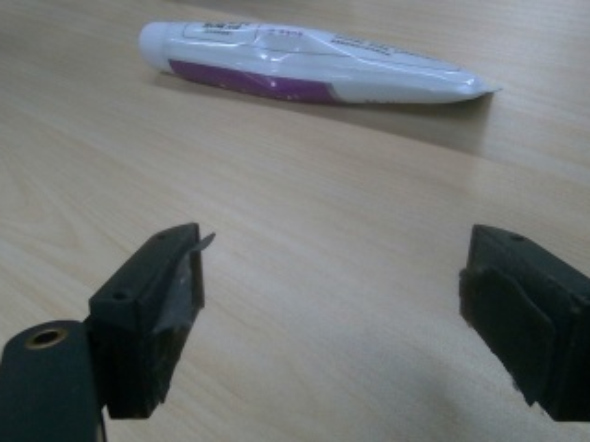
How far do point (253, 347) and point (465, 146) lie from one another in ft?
0.42

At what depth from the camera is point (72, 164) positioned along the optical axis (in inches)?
8.56

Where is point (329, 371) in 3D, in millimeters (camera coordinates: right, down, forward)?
(12, 51, 136)

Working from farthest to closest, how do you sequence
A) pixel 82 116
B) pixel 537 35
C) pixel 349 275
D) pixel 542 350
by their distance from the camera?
1. pixel 82 116
2. pixel 537 35
3. pixel 349 275
4. pixel 542 350

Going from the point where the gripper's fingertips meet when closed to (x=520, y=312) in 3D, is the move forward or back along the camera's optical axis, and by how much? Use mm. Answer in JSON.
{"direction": "back", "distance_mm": 38}

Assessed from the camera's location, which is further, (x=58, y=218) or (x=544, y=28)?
(x=544, y=28)

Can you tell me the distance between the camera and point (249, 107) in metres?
0.22

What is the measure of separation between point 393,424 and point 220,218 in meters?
0.11

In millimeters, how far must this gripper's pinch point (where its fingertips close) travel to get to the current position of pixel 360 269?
47

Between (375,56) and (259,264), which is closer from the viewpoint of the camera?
(259,264)

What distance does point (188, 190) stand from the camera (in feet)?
0.63

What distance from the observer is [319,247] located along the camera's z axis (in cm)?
16.4

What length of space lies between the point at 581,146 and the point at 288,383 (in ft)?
0.52

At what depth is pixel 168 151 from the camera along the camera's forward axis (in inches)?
8.32

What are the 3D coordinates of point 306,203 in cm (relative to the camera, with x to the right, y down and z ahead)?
(0.5, -0.8, 17.8)

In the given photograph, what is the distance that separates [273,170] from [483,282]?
122mm

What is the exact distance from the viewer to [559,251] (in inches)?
5.77

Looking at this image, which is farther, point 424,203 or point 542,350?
point 424,203

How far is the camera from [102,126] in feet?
0.76

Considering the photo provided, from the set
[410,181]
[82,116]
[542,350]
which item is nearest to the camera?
[542,350]

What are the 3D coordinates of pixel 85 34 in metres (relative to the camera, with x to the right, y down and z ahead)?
(-0.158, -0.142, 0.302)

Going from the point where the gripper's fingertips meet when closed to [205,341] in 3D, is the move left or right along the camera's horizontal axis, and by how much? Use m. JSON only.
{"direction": "left", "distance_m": 0.042}

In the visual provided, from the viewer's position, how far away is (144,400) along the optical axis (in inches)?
2.70

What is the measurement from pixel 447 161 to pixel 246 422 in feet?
0.44

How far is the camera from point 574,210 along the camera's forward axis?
6.10 inches

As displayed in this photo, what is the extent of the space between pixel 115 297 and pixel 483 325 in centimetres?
7.6

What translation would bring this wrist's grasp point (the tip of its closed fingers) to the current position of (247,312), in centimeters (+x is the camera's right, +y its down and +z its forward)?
(-2.7, 2.8, 4.0)
